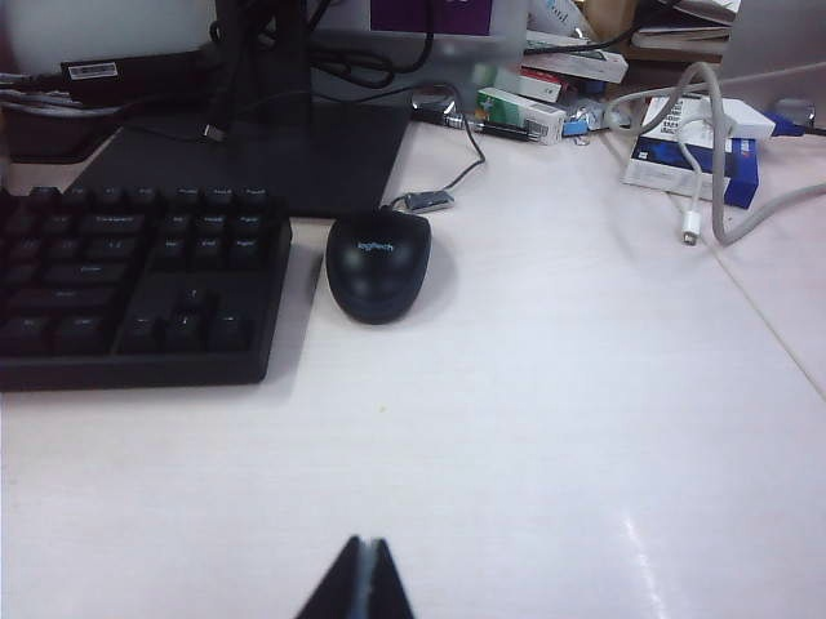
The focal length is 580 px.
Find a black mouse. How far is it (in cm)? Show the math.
Position in the image: (380, 261)
Endpoints: (325, 265), (427, 265)
Size in pixels = 427 − 325 = 102 px
True size ≈ 5.8 cm
Distance = focal length × true size ÷ size in pixels = 580 × 5.8 ÷ 102 = 33.0 cm
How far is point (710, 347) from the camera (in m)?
0.325
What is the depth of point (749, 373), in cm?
31.0
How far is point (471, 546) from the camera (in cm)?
22.7
